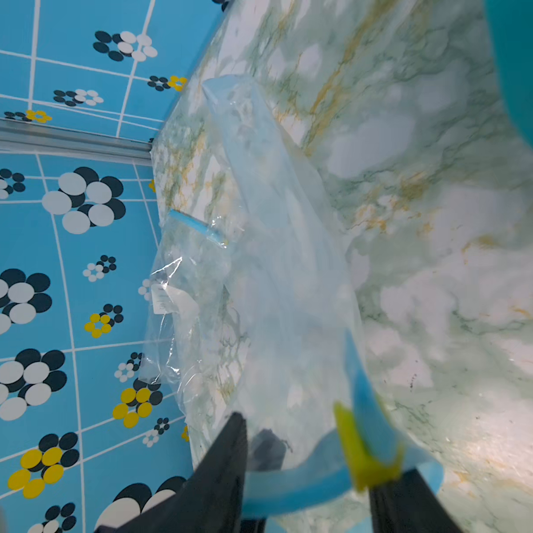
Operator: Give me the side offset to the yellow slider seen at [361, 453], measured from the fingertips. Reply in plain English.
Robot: With respect to the gripper tips, the lateral displacement of the yellow slider seen at [361, 453] is 0.6 inches to the right.
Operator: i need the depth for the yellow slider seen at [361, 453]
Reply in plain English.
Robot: In this image, the depth of the yellow slider seen at [361, 453] is roughly 2.9 inches.
